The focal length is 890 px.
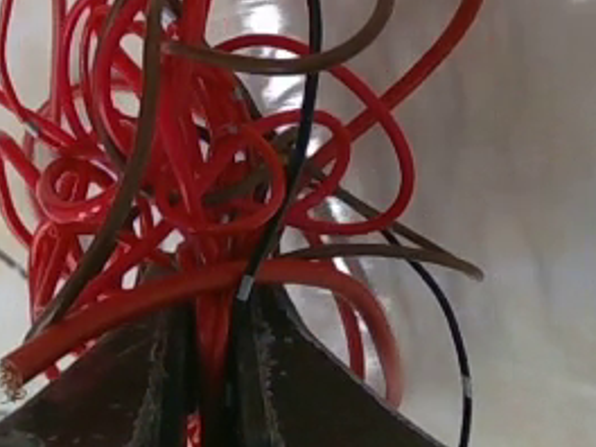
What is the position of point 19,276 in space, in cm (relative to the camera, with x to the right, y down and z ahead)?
(-7.8, 1.5, 24.6)

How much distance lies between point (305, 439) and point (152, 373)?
2.2 centimetres

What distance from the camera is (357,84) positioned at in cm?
15.7

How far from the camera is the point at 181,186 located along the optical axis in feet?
0.407

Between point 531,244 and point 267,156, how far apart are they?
0.199 ft

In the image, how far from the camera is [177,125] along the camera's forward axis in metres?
0.125

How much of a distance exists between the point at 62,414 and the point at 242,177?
57 millimetres

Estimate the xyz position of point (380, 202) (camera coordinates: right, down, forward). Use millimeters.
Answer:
(16, -4, 177)

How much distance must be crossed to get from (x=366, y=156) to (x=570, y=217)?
0.129ft

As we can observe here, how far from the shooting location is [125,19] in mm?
126

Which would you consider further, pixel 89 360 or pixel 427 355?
pixel 427 355

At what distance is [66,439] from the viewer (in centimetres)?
7.6

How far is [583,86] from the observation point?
0.149m

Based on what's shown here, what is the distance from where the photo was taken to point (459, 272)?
0.565ft

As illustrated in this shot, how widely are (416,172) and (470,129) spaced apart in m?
0.014

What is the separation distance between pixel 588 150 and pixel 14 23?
0.448 ft

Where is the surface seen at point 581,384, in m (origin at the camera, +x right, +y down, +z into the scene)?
(0.053, 0.030, 0.171)

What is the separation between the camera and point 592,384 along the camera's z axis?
0.557ft

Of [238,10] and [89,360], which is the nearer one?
[89,360]

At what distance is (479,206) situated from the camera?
167 millimetres
